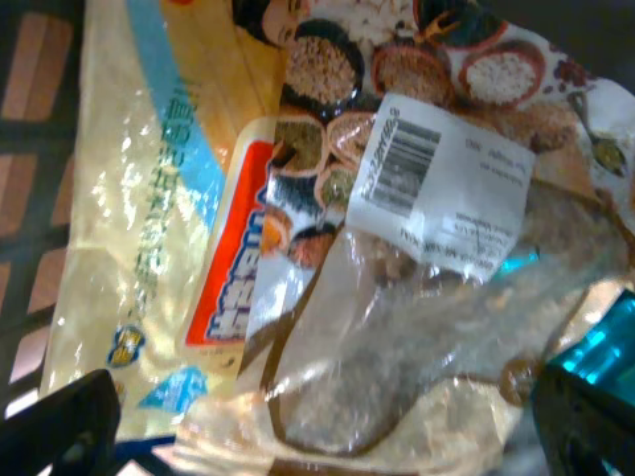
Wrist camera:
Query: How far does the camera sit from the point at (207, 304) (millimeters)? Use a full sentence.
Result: The camera is separated from the point at (207, 304) by 151 millimeters.
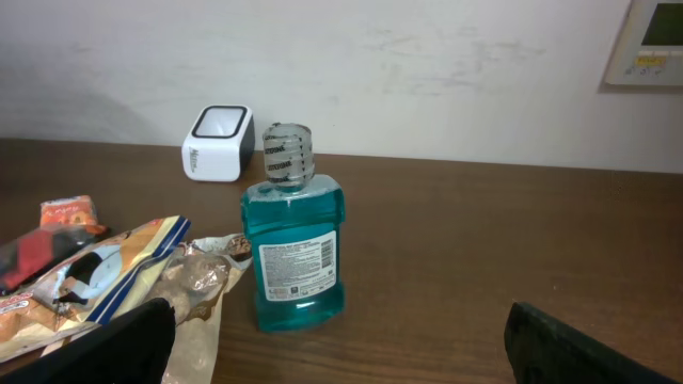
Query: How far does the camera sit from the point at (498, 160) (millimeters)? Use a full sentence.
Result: The camera is separated from the point at (498, 160) by 605 millimeters.
